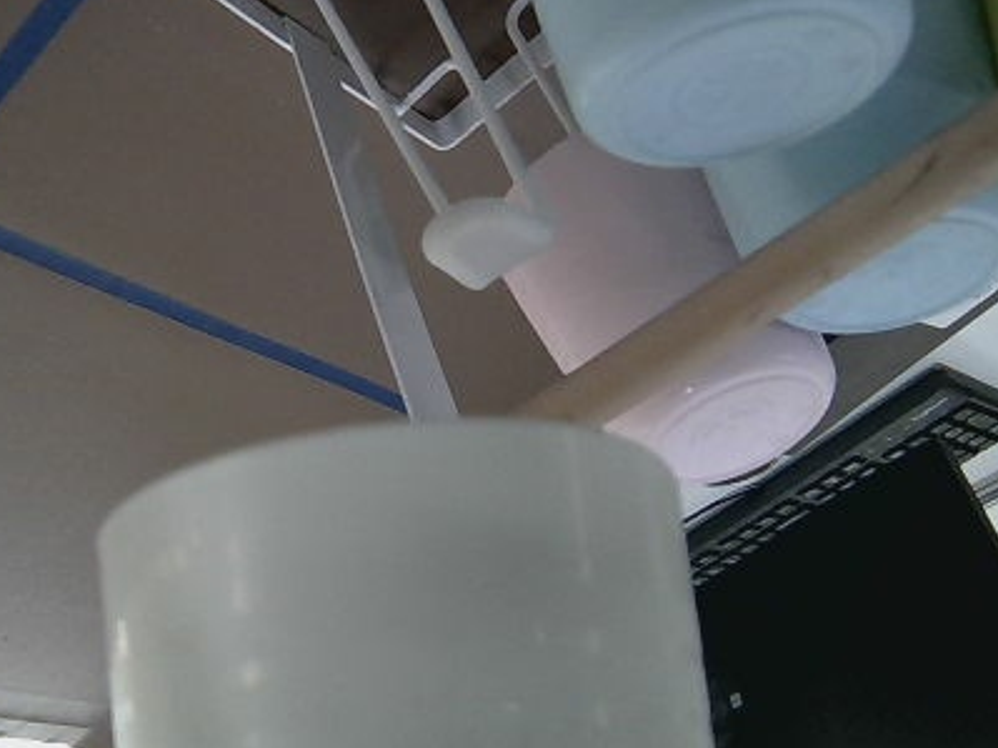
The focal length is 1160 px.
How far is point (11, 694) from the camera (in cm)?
71.0
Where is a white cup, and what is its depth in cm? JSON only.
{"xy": [408, 684], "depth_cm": 10.2}
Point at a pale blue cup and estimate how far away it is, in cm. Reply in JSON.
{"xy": [764, 191], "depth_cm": 25.1}
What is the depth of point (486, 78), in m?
0.390
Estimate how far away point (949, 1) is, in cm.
24.7
